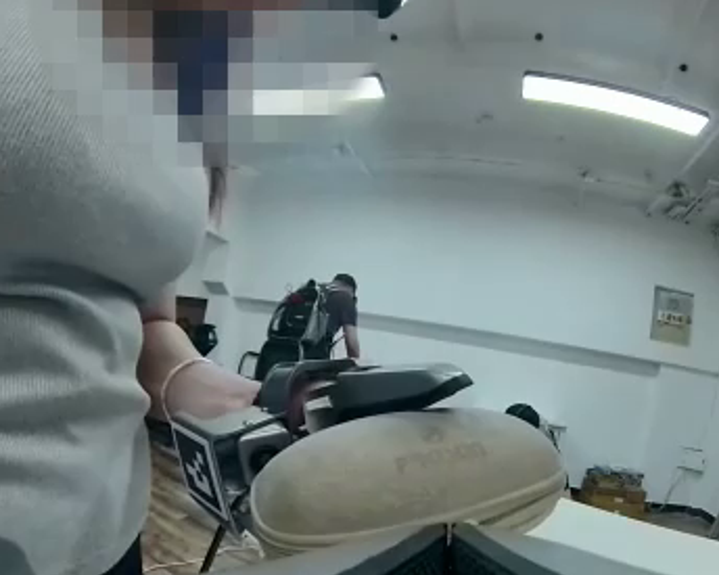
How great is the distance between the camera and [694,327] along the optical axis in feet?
5.897

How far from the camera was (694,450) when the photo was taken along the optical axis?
145.4 centimetres

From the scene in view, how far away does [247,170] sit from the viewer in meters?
3.999

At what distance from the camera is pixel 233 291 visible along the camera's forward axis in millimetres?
3929

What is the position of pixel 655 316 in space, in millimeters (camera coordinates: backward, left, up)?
(-1997, -2504, -100)

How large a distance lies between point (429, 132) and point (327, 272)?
5.430 feet

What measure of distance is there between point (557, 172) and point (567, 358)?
170.3 centimetres

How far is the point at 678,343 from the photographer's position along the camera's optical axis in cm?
183.2

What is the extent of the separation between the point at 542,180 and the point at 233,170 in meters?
3.724

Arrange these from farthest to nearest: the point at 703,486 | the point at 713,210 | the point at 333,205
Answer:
the point at 333,205 > the point at 713,210 > the point at 703,486

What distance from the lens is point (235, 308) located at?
12.465ft

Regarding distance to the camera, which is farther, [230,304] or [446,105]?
[230,304]

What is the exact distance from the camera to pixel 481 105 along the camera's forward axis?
7.757 ft

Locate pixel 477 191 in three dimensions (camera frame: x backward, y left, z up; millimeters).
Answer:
(-3026, -1099, 984)

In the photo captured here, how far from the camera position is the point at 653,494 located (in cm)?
152.4

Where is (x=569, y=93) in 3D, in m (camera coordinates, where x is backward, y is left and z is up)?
(-1.461, -1.044, 1.154)

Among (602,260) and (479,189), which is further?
(479,189)

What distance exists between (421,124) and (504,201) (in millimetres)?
1036

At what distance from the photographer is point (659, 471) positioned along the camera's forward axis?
1.570 metres

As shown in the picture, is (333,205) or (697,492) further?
(333,205)

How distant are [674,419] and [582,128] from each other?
2603 millimetres

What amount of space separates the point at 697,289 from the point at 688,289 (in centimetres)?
9.3

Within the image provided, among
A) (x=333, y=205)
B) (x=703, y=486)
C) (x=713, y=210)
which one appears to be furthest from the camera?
(x=333, y=205)
